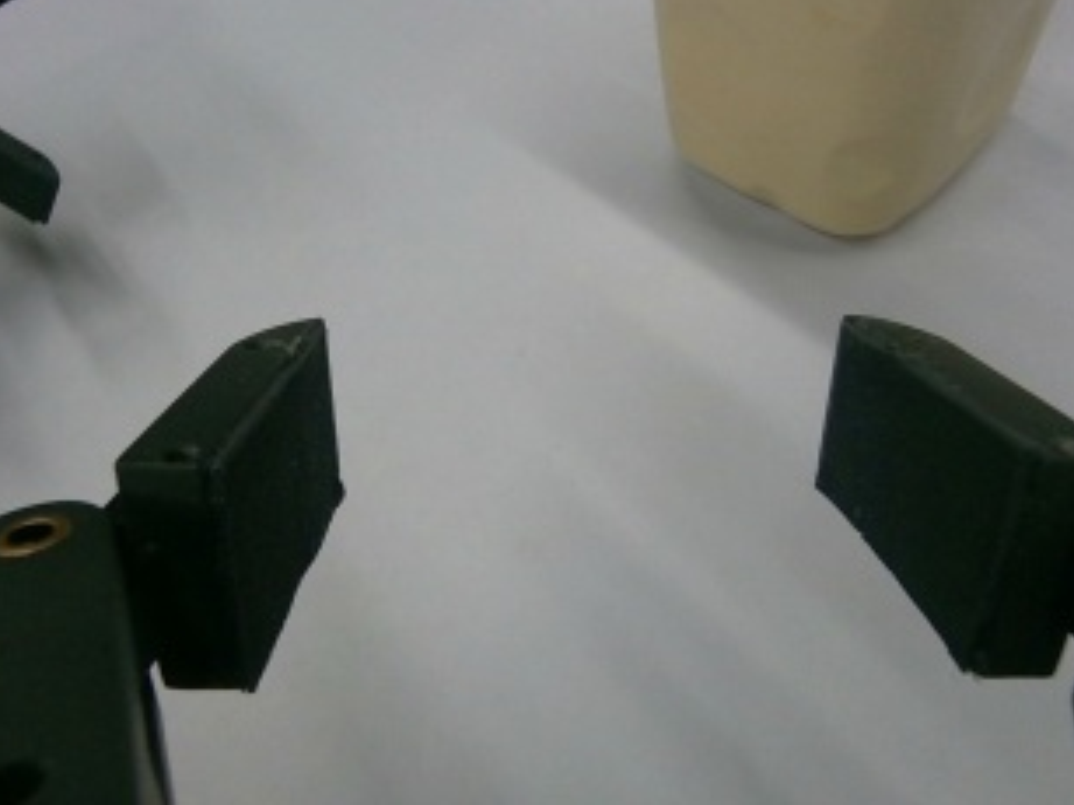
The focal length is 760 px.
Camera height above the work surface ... 0.184 meters.
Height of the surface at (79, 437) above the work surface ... 0.000 meters.
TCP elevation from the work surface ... 0.085 meters.
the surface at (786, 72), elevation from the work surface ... 0.057 meters.
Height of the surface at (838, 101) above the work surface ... 0.054 meters.
